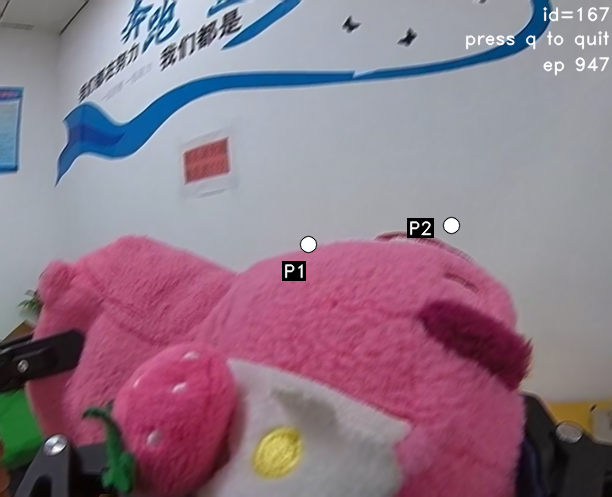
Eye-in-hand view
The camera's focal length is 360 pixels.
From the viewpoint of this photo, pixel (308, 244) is 0.95 m away.
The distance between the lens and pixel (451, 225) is 0.76 m.
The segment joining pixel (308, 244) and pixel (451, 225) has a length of 0.37 m.
